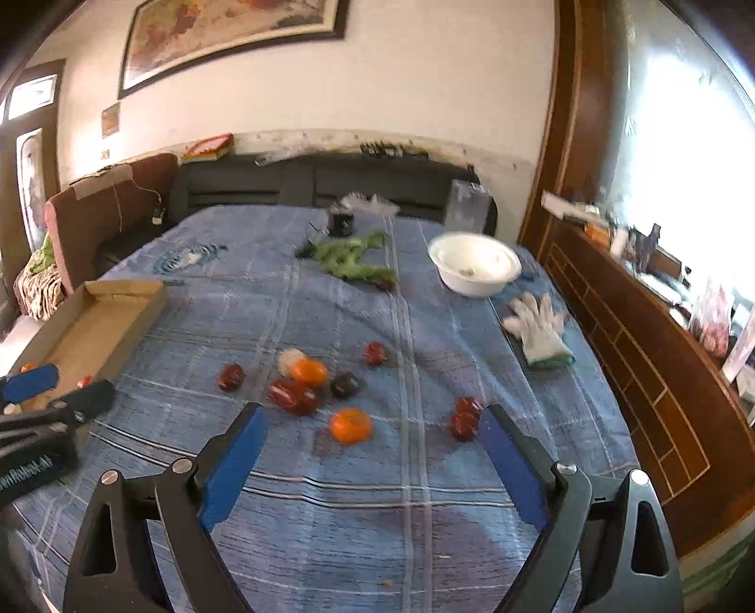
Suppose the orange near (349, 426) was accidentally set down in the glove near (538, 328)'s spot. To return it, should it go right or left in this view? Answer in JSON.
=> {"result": "left"}
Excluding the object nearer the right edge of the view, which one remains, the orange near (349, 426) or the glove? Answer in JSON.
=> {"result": "the orange"}
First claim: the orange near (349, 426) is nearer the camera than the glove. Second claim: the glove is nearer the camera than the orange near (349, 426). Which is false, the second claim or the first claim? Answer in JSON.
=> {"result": "the second claim"}
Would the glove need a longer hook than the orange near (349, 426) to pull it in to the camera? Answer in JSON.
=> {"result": "yes"}
